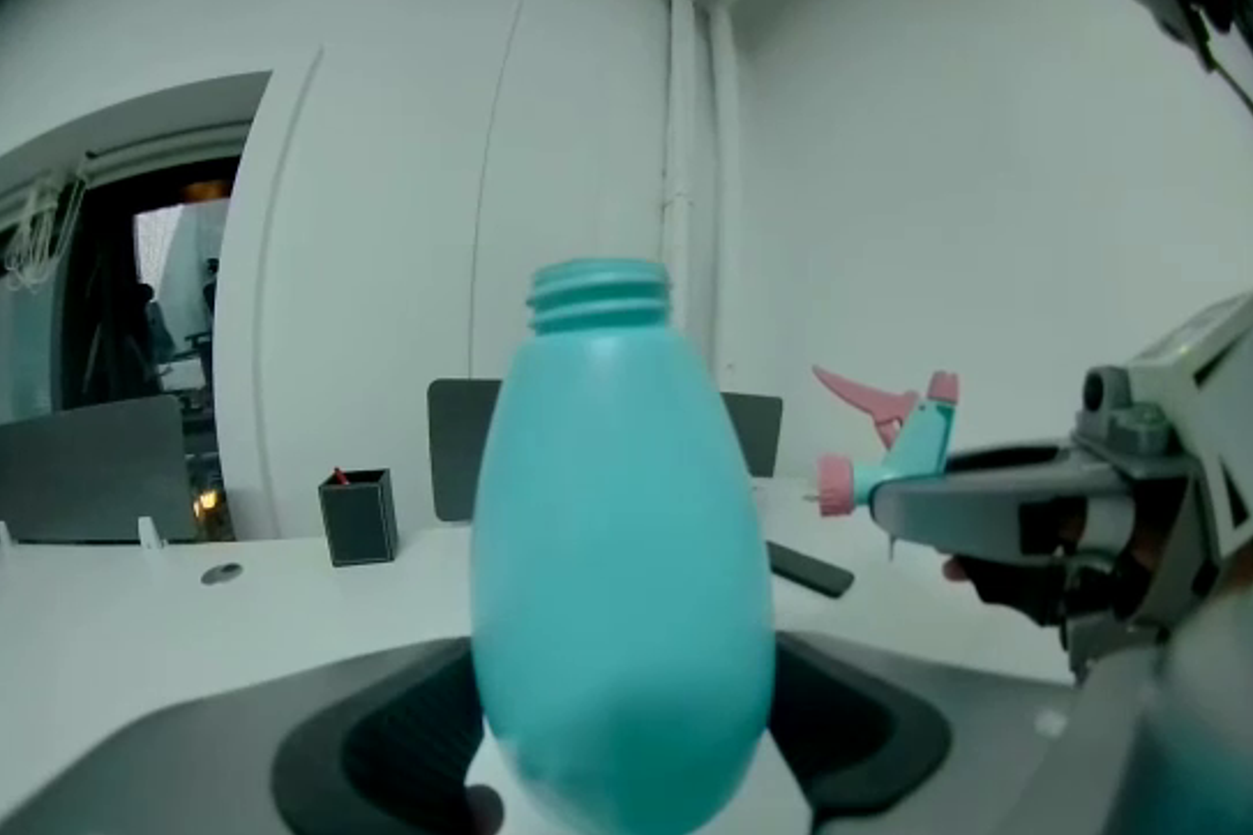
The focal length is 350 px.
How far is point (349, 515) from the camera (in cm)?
38.4
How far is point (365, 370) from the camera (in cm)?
60.4
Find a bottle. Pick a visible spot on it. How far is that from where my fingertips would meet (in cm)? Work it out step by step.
Where the fingertips would meet: pixel (637, 624), depth ≈ 11.0 cm
Bottle: pixel (621, 591), depth ≈ 5.3 cm
Forward = object depth - fingertip depth = 5.3 - 11.0 = -5.7 cm
Right of the fingertips ≈ -0.7 cm
Down from the fingertips ≈ -3.3 cm
Distance = sqrt(forward^2 + right^2 + down^2) = sqrt((-5.7)^2 + (-0.7)^2 + (-3.3)^2) = 6.6 cm
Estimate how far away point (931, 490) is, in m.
0.10
